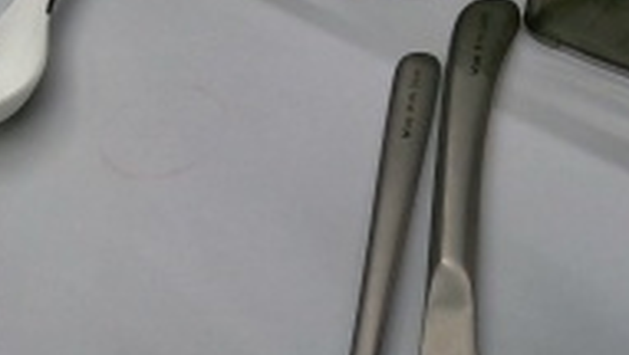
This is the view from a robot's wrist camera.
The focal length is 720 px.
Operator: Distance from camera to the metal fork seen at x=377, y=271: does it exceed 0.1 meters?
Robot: yes
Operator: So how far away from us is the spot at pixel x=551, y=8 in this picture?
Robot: approximately 0.21 meters
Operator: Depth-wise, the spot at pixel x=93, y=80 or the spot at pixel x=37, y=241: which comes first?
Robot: the spot at pixel x=37, y=241
